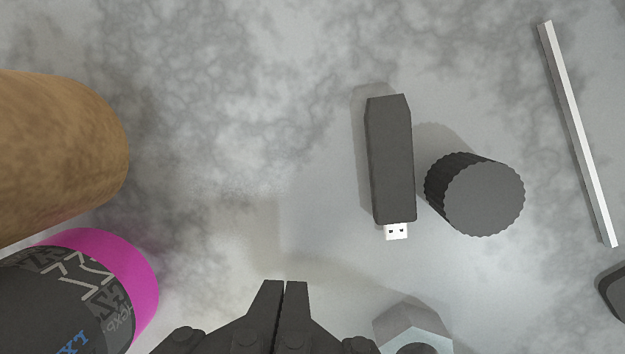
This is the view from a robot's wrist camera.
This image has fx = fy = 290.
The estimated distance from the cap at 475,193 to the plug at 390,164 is 1.0 inches.
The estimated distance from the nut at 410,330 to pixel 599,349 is 3.2 inches.
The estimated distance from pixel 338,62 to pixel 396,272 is 3.1 inches.
